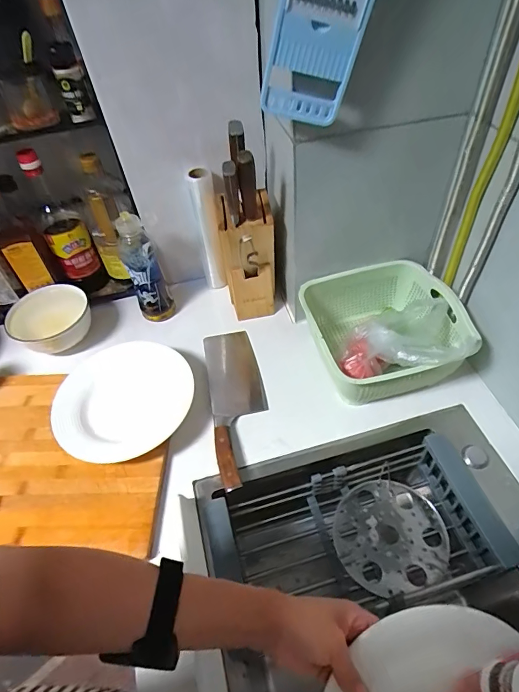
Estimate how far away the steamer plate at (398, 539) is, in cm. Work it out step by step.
Opposite edges: (389, 480), (389, 599)
True size ≈ 17.8 cm
Size in pixels = 599 - 480 = 119 px
Focal length ≈ 410 px
Depth = focal length × true size / size in pixels = 410 × 17.8 / 119 = 61.3 cm
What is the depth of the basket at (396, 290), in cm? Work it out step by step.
Opposite edges: (318, 351), (462, 303)
True size ≈ 25.5 cm
Size in pixels = √((462 - 318)² + (351 - 303)²) = 152 px
Depth = focal length × true size / size in pixels = 410 × 25.5 / 152 = 68.8 cm
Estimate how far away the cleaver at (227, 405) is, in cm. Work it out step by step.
Opposite edges: (222, 334), (239, 487)
True size ≈ 25.9 cm
Size in pixels = √((239 - 222)² + (487 - 334)²) = 154 px
Depth = focal length × true size / size in pixels = 410 × 25.9 / 154 = 69.0 cm
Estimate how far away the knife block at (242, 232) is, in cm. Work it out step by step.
Opposite edges: (233, 119), (254, 319)
True size ≈ 34.6 cm
Size in pixels = √((254 - 233)² + (319 - 119)²) = 201 px
Depth = focal length × true size / size in pixels = 410 × 34.6 / 201 = 70.6 cm
